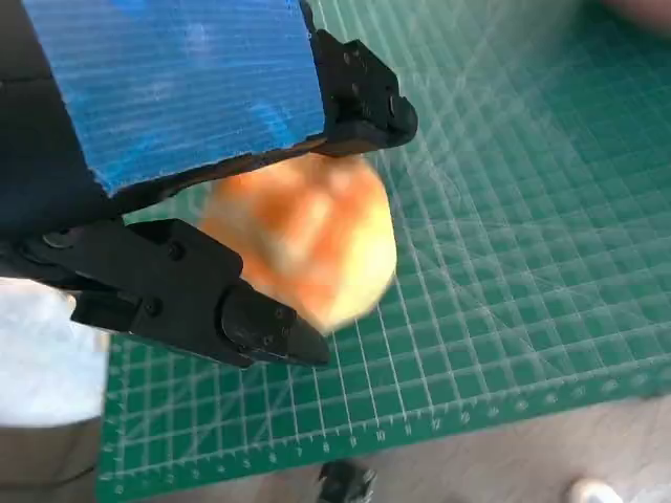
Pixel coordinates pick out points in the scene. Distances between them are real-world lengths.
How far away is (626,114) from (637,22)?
0.057m

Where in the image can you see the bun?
(309, 246)

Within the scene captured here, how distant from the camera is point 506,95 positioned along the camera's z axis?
189 millimetres

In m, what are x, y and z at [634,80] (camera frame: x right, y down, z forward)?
(0.133, -0.077, 0.180)

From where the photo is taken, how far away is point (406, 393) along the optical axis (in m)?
0.139

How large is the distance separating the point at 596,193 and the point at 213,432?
171 millimetres

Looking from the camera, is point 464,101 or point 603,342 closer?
point 603,342

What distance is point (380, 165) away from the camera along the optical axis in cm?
18.5

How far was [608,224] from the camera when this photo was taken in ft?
0.503

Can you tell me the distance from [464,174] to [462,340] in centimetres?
7.2

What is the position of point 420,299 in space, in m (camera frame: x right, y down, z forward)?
(0.032, 0.017, 0.154)

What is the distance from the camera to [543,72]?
19.1 centimetres

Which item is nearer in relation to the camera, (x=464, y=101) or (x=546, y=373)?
(x=546, y=373)

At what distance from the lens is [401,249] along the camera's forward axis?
0.165 meters

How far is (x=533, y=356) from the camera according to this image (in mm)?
137

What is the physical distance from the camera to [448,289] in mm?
153

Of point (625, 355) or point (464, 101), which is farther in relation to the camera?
point (464, 101)

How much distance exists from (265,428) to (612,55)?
0.221 metres
